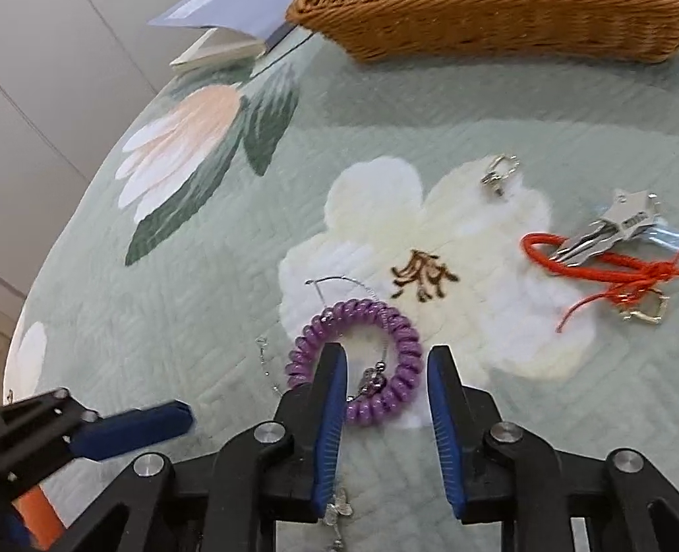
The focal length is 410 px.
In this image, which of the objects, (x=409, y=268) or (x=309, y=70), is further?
(x=309, y=70)

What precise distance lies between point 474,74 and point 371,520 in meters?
0.247

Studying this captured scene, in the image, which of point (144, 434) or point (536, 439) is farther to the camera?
point (144, 434)

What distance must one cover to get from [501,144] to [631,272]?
9.4 centimetres

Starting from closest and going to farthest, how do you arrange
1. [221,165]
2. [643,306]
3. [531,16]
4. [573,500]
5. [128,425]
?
[573,500] → [643,306] → [128,425] → [531,16] → [221,165]

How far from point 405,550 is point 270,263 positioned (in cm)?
14.7

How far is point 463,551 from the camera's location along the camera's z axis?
0.110m

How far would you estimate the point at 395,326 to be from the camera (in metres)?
0.154

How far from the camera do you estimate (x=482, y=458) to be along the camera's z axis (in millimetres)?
73

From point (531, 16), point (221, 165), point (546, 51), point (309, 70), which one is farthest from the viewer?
point (309, 70)

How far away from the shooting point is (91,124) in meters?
0.919

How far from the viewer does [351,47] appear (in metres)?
0.252

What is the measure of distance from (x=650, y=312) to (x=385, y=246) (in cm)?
11.9

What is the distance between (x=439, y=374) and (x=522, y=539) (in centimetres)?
5.5

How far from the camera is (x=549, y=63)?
0.666 ft

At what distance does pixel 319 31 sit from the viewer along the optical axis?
9.30 inches

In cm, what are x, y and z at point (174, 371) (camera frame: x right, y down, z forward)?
(-8.7, 5.0, 19.7)

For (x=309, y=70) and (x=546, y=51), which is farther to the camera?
(x=309, y=70)

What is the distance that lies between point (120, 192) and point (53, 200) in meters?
0.797

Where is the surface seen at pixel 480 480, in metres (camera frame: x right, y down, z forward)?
(0.026, 0.040, 0.068)

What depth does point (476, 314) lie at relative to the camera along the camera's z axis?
0.496 ft

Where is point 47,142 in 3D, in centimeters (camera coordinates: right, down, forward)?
(-77.7, -32.6, 81.4)

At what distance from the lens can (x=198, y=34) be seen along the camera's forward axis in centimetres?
113.8
